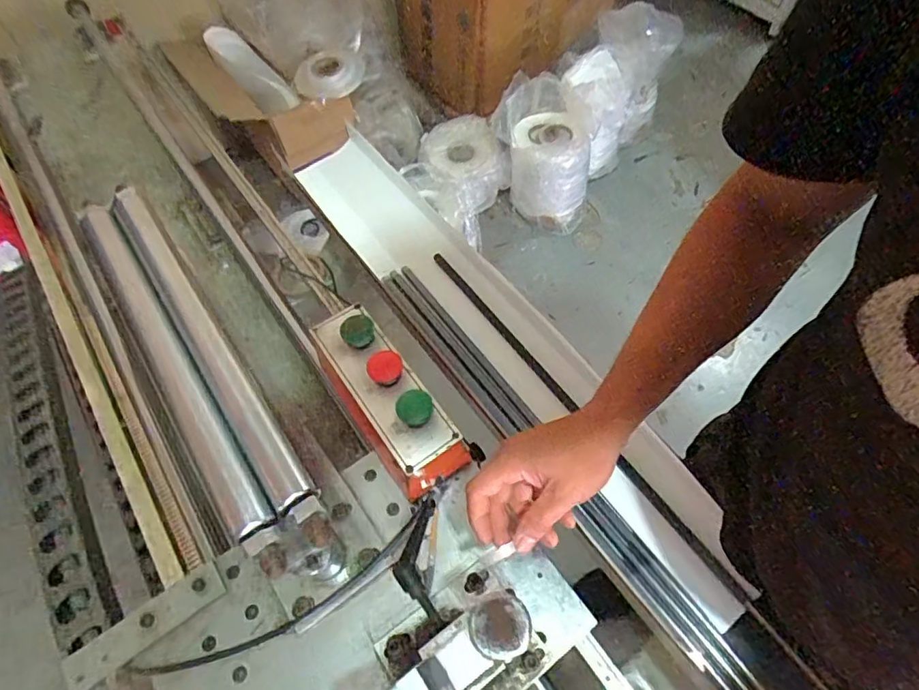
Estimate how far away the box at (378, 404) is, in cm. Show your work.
Opposite edges: (329, 317), (444, 478)
Real size: about 22.9 cm
Apparent size = sqrt((444 - 329)^2 + (478 - 317)^2) = 198 px
Focal length: about 540 px
Distance = focal length * real size / apparent size = 540 * 22.9 / 198 = 62.5 cm
